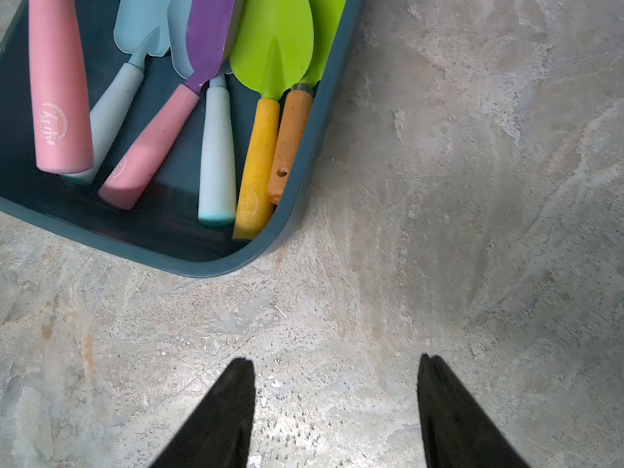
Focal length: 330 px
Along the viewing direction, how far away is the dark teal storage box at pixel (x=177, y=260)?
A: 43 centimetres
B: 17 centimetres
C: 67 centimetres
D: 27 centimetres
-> B
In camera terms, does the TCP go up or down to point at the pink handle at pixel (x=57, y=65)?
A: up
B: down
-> A
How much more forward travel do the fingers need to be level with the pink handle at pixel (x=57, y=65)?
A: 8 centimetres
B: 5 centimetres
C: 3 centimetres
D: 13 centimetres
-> D
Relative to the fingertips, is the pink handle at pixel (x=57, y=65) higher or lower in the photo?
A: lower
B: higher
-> B
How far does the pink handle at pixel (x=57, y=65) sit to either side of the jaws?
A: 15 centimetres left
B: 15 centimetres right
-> A
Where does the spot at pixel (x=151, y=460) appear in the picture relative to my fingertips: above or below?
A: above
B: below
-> B
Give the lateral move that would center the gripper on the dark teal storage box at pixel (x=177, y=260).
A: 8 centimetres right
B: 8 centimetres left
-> B
